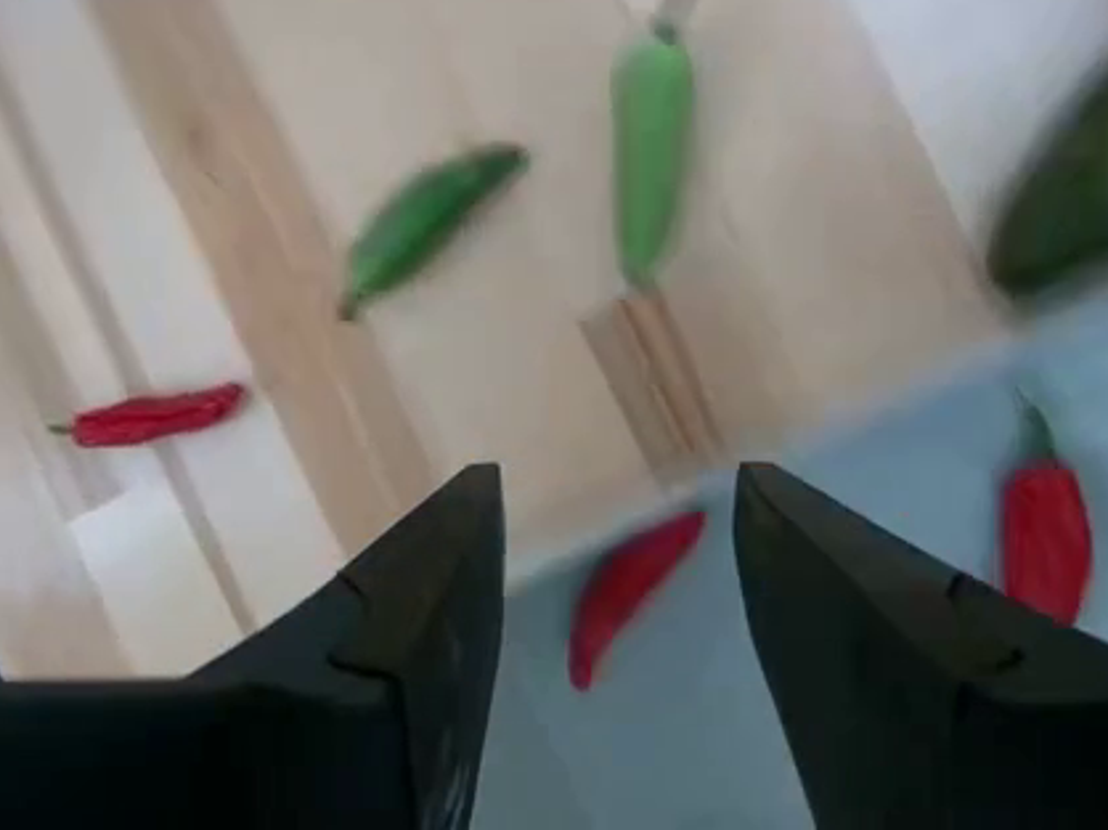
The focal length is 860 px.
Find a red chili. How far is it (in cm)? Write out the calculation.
Pixel: (637, 566)
Edge pixels: (568, 659), (673, 519)
Size in pixels = sqrt((673 - 568)^2 + (659 - 519)^2) = 175 px
Real size: about 4.2 cm
Depth = focal length * real size / size in pixels = 860 * 4.2 / 175 = 20.6 cm
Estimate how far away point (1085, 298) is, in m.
0.168
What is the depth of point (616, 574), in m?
0.203
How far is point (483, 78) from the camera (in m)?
0.212
